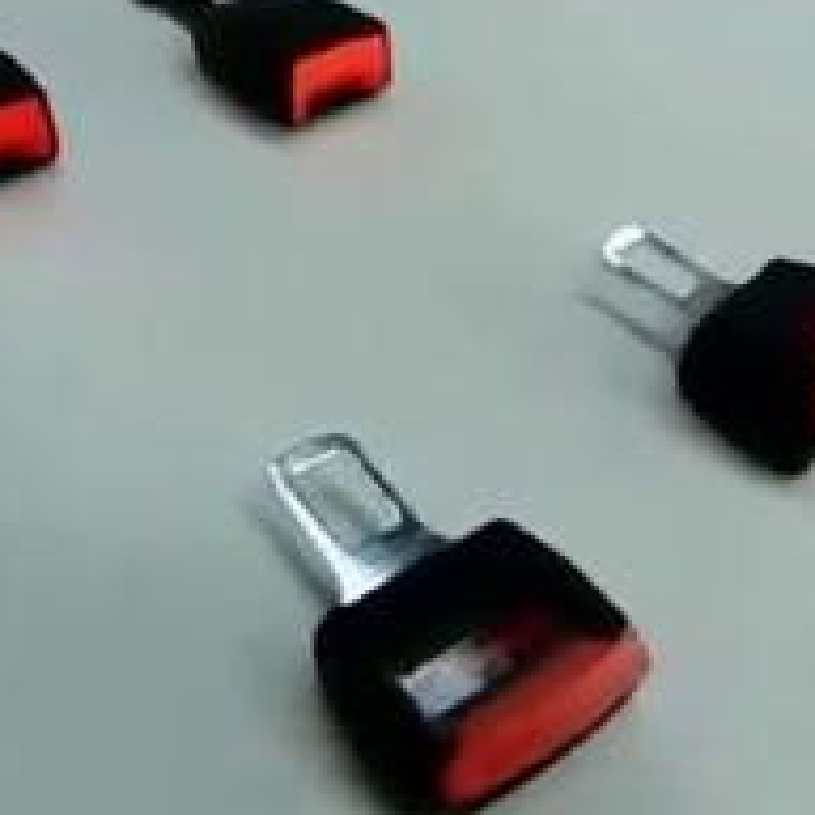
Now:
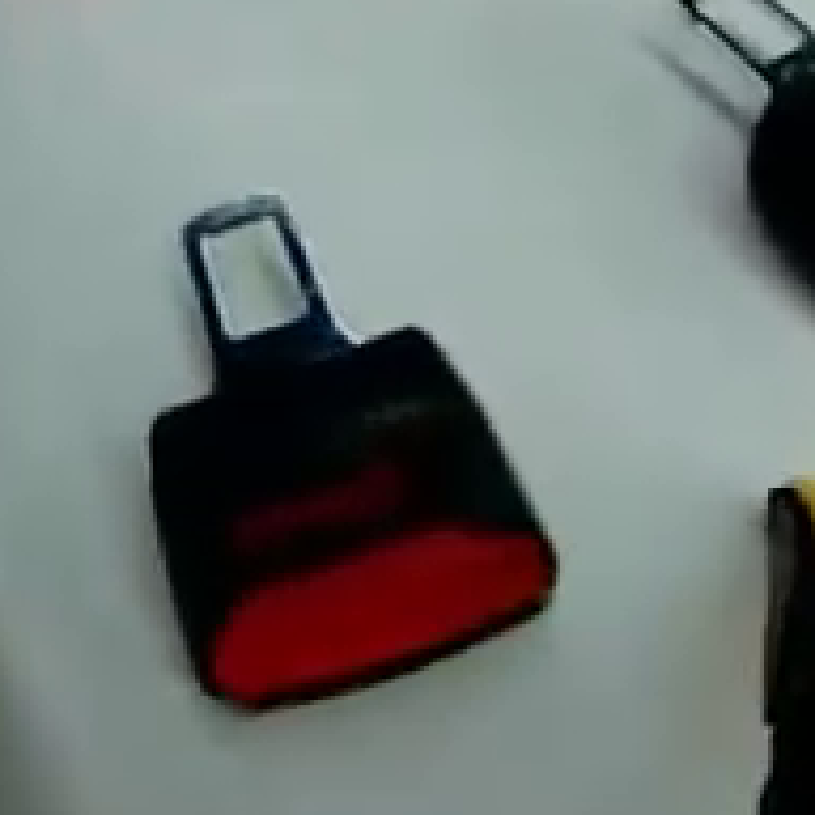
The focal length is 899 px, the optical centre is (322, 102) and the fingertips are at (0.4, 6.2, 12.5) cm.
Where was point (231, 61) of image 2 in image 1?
[236, 322]
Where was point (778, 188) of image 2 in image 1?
[702, 383]
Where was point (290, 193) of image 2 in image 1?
[351, 428]
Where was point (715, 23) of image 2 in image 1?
[634, 272]
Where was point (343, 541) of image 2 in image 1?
[494, 676]
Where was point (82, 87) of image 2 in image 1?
[100, 346]
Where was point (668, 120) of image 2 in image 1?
[603, 346]
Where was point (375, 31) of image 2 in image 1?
[354, 293]
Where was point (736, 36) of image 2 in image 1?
[651, 279]
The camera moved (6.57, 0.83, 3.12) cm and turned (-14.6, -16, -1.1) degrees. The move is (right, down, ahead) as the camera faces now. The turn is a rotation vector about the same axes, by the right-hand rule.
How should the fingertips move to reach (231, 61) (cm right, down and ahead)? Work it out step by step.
Same point in image 1: (236, 322)
Lens distortion: small
With the camera's turn undone = (236, 322) rotated by (14.6, 16, 1.1) degrees = (487, 89)
Shift in x = 487 - 231 = 256 px
Pixels from centre = 487 - 322 = 165 px
Depth = (focal length · move right - pixels from centre · move ahead) / shift = (899 · 6.57 - 165 · 3.12) / 256 = (5906.43 - 514.8) / 256 = 5391.63 / 256 = 21.1 cm
Right of the camera = (x - centre x) · depth / focal length = (231 - 322) · 21.1 / 899 = -2.1 cm
Down from the camera = (y - centre y) · depth / focal length = (61 - 102) · 21.1 / 899 = -1.0 cm
Offset = (right, down, depth) - fingertips = (-2.1, -1.0, 21.1) - (0.4, 6.2, 12.5) = (-2.5, -7.2, 8.6) cm
Between the fingers? no
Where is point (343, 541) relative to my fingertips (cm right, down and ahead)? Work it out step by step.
Same point in image 1: (494, 676)
Lens distortion: too large to triangulate
Depth ≈ 10.3 cm
Right of the camera ≈ 0.3 cm
Down from the camera ≈ 5.5 cm
Offset = (right, down, depth) - fingertips = (0.3, 5.5, 10.3) - (0.4, 6.2, 12.5) = (-0.1, -0.7, -2.2) cm
Between the fingers? yes
